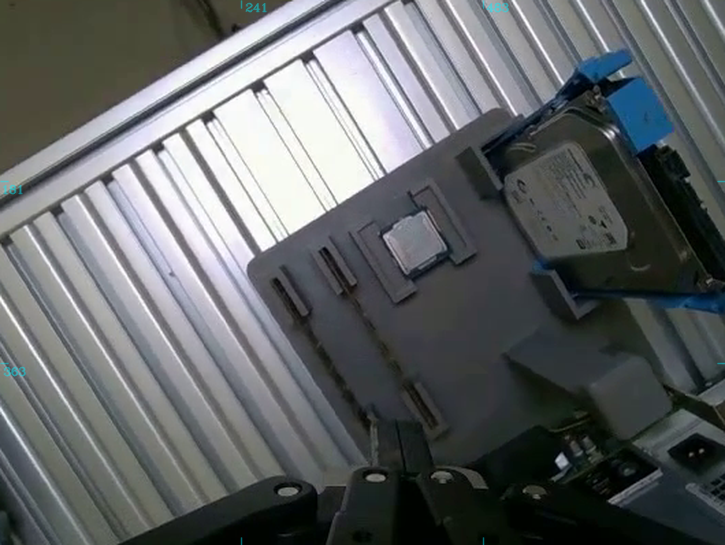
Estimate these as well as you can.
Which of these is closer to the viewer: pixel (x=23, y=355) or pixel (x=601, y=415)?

pixel (x=601, y=415)

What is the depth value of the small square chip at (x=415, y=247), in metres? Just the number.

0.350

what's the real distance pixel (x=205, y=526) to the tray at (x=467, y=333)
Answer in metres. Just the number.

0.290

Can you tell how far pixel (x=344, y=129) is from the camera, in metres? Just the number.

0.366

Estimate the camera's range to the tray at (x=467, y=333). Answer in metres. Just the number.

0.364

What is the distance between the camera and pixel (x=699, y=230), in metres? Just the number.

0.219

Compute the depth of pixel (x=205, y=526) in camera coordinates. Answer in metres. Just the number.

0.090

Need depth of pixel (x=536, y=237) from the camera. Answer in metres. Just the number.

0.344

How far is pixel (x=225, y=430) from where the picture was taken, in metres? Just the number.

0.365

